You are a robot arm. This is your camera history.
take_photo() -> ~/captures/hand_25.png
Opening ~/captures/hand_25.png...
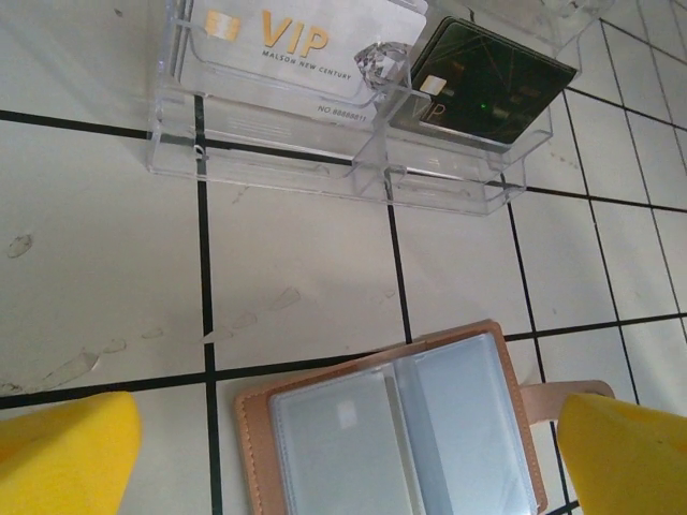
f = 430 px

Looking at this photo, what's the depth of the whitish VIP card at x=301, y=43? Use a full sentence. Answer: The camera sees the whitish VIP card at x=301, y=43 at a depth of 0.16 m.
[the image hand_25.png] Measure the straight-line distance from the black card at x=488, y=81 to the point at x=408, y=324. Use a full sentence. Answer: The black card at x=488, y=81 and the point at x=408, y=324 sit about 0.12 m from each other.
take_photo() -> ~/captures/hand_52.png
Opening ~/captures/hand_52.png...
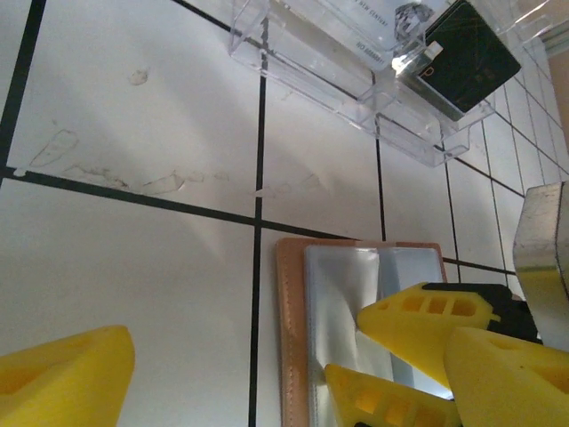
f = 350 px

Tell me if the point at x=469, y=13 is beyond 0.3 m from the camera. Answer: no
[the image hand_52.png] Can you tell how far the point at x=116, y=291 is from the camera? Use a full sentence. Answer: Measured from the camera, the point at x=116, y=291 is 0.12 m away.
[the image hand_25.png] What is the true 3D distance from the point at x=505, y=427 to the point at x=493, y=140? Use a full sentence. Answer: The estimated distance from the point at x=493, y=140 to the point at x=505, y=427 is 0.15 m.
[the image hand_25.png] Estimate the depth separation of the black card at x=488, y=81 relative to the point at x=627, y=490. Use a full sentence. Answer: Behind the point at x=627, y=490, at a greater camera distance, sits the black card at x=488, y=81, by 0.13 m.
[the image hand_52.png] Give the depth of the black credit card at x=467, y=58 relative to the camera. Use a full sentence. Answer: The camera sees the black credit card at x=467, y=58 at a depth of 0.23 m.
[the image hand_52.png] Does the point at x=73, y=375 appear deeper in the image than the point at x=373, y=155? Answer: no
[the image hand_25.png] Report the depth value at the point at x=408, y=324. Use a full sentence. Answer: The z-distance from the camera to the point at x=408, y=324 is 0.22 m.
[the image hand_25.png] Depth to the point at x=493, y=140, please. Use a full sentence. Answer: Relative to the camera, the point at x=493, y=140 sits at a depth of 0.23 m.
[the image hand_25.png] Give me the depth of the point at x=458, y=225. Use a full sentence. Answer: The estimated depth of the point at x=458, y=225 from the camera is 0.25 m.
